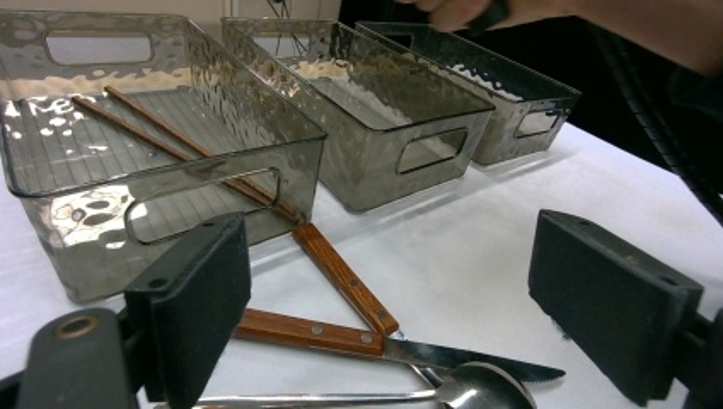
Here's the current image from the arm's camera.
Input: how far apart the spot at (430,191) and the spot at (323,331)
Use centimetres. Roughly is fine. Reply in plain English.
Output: distance from the spot at (430,191) to the spot at (323,331) is roughly 19 centimetres
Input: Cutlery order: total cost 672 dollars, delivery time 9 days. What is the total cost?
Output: 672 dollars
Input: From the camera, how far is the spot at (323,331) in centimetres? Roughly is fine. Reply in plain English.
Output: The distance from the camera to the spot at (323,331) is 20 centimetres.
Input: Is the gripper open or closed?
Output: The gripper is open, with a wide gap between its jaws.
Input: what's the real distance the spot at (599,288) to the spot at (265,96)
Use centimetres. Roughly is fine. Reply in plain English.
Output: The straight-line distance between the spot at (599,288) and the spot at (265,96) is 26 centimetres.
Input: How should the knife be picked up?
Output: Grasp it by its wooden handle and keep clear of the serrated blade.
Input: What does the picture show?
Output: A black gripper is open over a white table with wooden-handled cutlery, a metal spoon and three clear grey bins, one with a pair of chopsticks in it.
